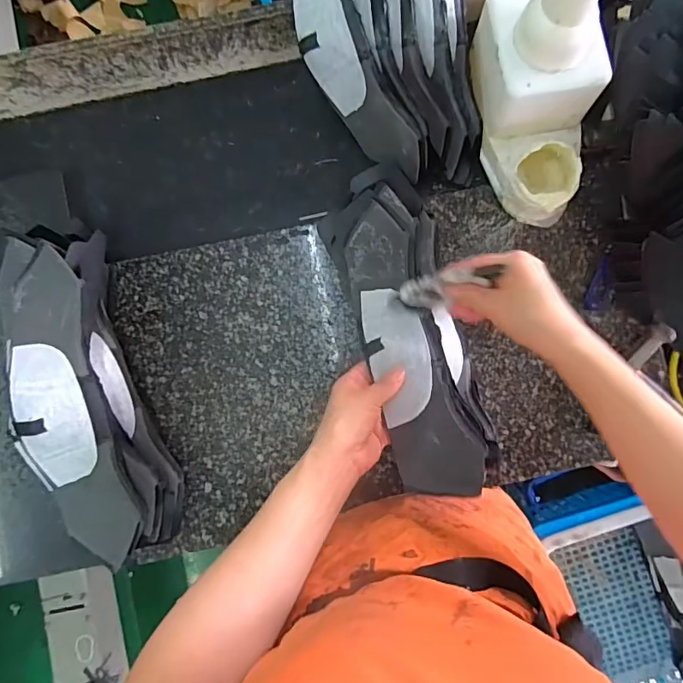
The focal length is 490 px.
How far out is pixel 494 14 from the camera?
45.0 centimetres

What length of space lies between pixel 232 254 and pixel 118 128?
21.2cm

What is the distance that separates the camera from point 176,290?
580 millimetres

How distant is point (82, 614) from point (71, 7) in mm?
1532

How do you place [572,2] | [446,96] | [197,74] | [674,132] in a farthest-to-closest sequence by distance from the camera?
1. [197,74]
2. [446,96]
3. [674,132]
4. [572,2]

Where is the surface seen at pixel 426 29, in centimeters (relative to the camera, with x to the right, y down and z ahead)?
(8.6, -31.4, 47.1)

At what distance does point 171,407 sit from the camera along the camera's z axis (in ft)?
1.919

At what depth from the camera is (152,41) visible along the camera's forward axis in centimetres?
50.4

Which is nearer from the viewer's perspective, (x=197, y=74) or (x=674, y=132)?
(x=674, y=132)

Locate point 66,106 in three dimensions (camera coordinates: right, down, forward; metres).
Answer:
(-0.331, -0.287, 0.593)

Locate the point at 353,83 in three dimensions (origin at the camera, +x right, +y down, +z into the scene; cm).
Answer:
(1.4, -26.8, 49.2)

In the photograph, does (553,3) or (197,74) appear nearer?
(553,3)

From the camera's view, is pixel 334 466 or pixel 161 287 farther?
pixel 161 287

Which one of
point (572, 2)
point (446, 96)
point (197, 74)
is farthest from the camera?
point (197, 74)

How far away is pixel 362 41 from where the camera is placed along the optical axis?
459 millimetres

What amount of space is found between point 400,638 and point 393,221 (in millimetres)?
401

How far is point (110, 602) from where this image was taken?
1.155 meters

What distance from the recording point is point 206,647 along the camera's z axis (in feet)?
1.153

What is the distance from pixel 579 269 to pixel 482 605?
408 millimetres

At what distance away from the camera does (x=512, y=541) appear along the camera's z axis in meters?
0.466

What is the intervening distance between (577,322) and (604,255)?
219 mm

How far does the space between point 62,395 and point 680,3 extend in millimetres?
703

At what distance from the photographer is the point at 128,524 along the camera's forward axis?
531 millimetres
